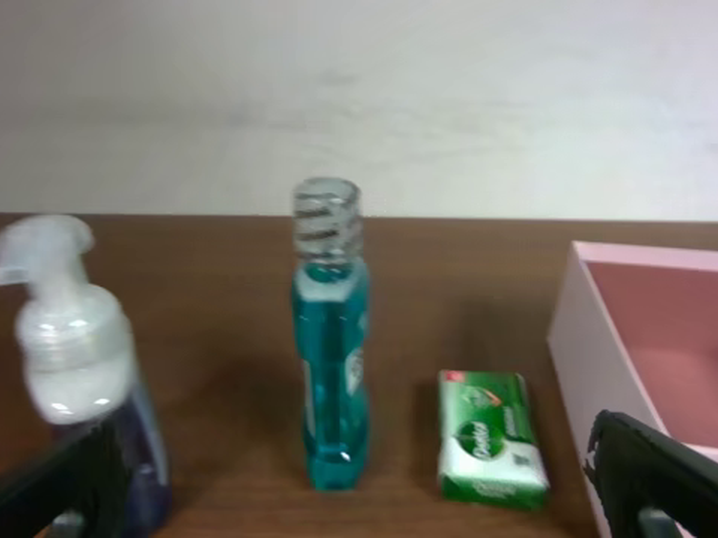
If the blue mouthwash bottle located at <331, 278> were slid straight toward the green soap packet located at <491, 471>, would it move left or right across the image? right
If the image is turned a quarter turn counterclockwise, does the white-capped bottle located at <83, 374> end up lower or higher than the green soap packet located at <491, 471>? lower
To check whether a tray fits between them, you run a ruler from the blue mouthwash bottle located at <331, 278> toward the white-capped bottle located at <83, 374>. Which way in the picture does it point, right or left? left
